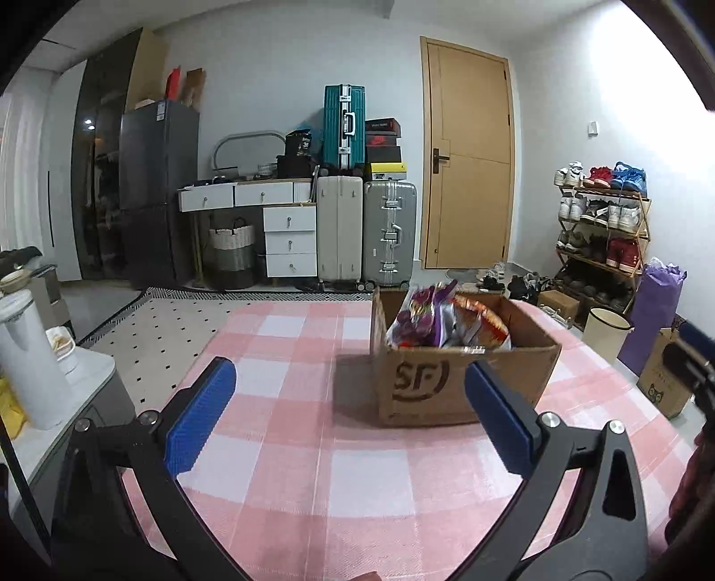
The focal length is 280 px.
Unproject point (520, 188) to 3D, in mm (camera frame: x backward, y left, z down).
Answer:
(-2709, -2009, -1141)

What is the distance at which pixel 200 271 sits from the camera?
2203mm

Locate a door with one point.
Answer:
(468, 152)

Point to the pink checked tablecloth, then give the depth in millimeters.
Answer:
[286,446], 280 millimeters

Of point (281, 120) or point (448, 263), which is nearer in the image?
point (281, 120)

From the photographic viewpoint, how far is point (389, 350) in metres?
0.274

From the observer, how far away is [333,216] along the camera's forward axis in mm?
2019

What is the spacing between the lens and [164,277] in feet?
6.932

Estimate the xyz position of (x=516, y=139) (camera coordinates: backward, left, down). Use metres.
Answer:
(-2.489, -1.927, -1.692)

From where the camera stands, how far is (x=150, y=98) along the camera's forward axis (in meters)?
1.667

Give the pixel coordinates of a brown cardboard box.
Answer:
(429, 385)

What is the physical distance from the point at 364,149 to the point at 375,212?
54.9 centimetres

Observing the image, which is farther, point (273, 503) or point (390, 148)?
point (390, 148)

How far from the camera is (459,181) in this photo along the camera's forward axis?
2594 millimetres

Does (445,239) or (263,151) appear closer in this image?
(263,151)

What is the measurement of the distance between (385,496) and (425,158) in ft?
9.085

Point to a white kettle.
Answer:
[31, 358]

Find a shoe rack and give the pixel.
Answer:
[599,232]

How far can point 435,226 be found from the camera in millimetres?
2745

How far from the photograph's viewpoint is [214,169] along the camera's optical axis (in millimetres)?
2235

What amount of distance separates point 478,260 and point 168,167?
3.238 m

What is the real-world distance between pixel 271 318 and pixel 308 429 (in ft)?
1.128
